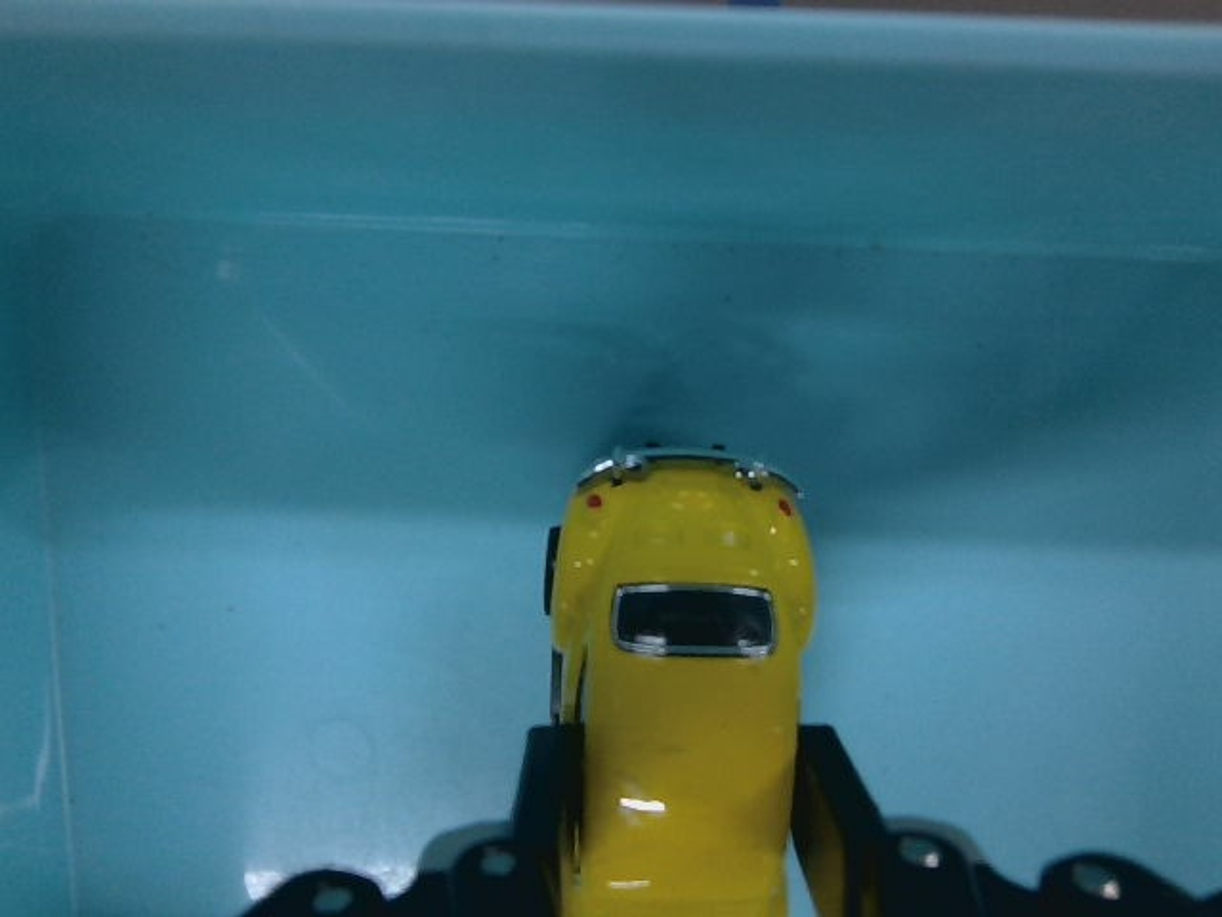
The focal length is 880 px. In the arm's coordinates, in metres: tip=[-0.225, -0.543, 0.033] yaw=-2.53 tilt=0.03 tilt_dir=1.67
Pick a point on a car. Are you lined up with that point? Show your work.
Car: pixel (680, 562)
Going straight down, the gripper lands at: (682, 784)
Gap right in the picture ≈ 0.000 m
Gap up in the picture ≈ 0.043 m
Picture right, in the arm's axes = (cos(yaw), sin(yaw)) = (cos(-2.53), sin(-2.53)) = (-0.819, -0.574)
Picture up, in the arm's axes = (-sin(yaw), cos(yaw)) = (0.574, -0.819)
Move = gap right × picture right + gap up × picture up = 0.000 × (-0.819, -0.574) + 0.043 × (0.574, -0.819) = (0.025, -0.035) m
Goal = tip + move = (-0.225, -0.543) + (0.025, -0.035) = (-0.200, -0.578) m
Length of the move = √(0.025² + (-0.035)²) = 0.043 m
Lined up (within 0.02 m)? 0.043 ≥ 0.02, so no
